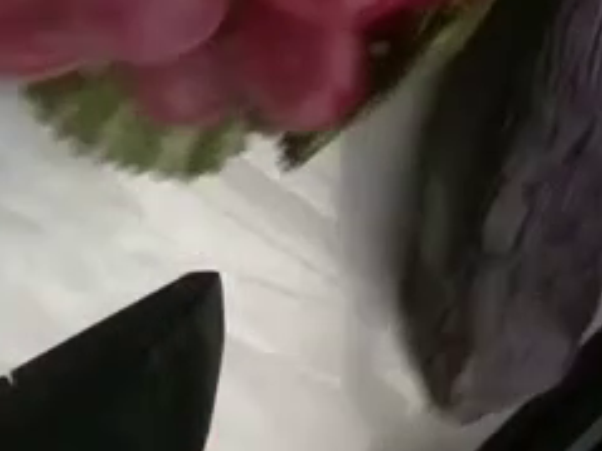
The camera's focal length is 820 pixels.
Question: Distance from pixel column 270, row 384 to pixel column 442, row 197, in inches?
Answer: approx 2.3 in

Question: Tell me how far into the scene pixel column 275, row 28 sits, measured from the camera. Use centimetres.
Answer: Approximately 10.2 cm.

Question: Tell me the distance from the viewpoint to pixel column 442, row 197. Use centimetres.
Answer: Roughly 15.3 cm.

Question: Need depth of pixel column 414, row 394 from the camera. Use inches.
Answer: Depth: 7.7 in.

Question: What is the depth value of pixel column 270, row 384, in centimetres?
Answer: Close to 18.2 cm.

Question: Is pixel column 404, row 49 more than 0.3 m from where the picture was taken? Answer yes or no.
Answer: no

